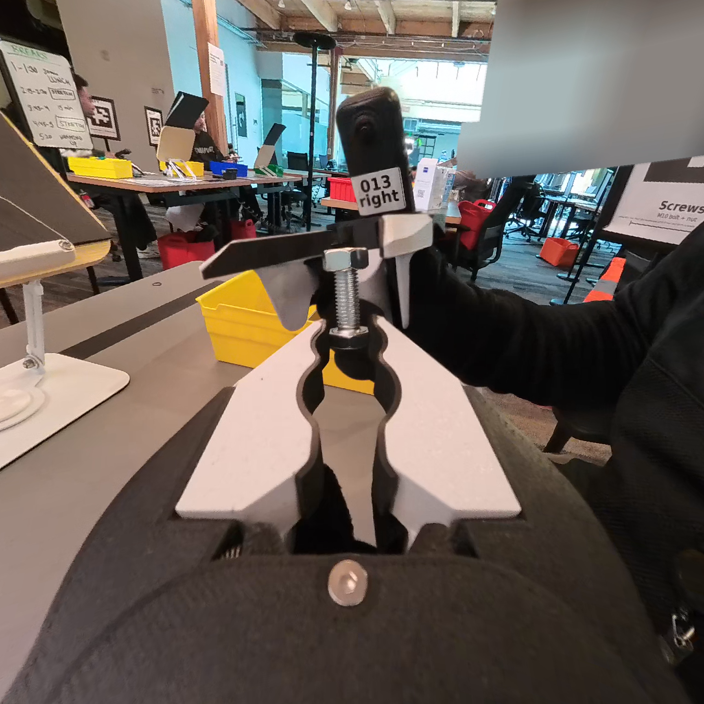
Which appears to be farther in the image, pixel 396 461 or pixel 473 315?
pixel 473 315

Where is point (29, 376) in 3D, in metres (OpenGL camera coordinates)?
(-0.416, -0.031, -0.419)

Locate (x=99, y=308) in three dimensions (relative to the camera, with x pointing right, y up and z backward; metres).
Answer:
(-0.476, 0.083, -0.616)

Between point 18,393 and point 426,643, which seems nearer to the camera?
point 426,643

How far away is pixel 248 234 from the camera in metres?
3.463

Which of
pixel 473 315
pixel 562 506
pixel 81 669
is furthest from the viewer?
pixel 473 315

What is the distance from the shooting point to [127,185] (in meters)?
1.982

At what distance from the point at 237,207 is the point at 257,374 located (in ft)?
12.880

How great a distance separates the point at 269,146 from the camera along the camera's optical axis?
10.972 feet

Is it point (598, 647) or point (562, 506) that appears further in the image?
point (562, 506)

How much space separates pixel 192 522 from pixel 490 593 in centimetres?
5.2

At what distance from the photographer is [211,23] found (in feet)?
11.569

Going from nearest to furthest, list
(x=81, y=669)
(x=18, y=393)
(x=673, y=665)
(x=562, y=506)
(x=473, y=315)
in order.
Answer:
(x=81, y=669), (x=562, y=506), (x=673, y=665), (x=473, y=315), (x=18, y=393)

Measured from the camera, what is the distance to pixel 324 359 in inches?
4.94

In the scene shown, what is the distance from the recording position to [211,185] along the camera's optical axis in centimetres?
242.4

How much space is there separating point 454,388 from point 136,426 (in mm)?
403

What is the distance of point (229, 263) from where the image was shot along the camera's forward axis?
0.550 ft

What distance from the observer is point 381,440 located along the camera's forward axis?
0.078 m

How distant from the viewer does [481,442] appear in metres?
0.077

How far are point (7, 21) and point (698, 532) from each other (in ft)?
28.899

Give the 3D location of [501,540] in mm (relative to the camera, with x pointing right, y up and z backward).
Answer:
(26, -33, -58)

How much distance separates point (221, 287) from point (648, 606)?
542 mm

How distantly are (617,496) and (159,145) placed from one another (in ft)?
9.659
